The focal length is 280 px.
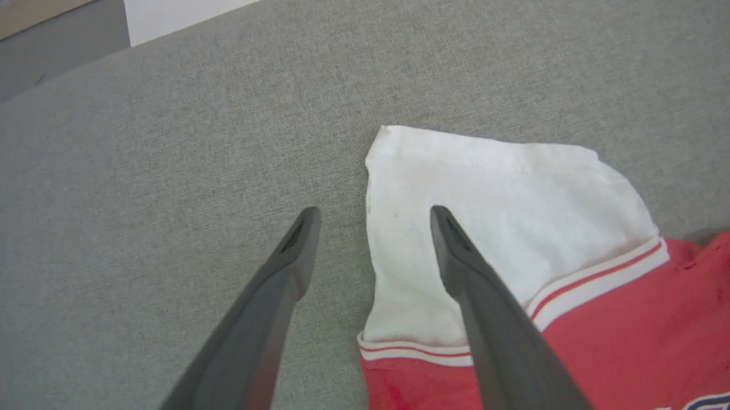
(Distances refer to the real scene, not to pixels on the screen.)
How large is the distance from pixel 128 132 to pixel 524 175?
0.242 meters

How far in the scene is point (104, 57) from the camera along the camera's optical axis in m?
0.188

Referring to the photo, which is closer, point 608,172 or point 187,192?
point 608,172

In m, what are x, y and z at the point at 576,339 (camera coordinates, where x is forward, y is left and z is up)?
(0.144, -0.115, -0.078)

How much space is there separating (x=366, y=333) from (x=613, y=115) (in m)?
0.185

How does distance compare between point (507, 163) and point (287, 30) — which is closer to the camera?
point (507, 163)

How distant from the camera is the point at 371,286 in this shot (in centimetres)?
15.4

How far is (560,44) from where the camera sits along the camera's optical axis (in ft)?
0.522

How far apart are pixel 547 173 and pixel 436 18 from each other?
0.113 m

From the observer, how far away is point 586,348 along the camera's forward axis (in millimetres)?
144

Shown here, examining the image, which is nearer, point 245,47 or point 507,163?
point 507,163

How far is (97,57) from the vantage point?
189 mm

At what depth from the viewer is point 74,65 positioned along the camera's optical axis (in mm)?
191

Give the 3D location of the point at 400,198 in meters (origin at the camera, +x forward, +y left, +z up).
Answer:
(0.155, -0.021, -0.002)

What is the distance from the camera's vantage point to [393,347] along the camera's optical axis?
15.1 cm

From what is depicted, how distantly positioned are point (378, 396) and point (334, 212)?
0.104 m

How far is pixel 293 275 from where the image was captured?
8.1 cm

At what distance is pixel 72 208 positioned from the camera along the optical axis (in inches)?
6.92

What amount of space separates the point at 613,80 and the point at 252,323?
0.708 ft

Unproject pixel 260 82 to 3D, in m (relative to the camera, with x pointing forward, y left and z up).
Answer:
(0.171, 0.063, 0.070)

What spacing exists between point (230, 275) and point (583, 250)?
0.645 feet
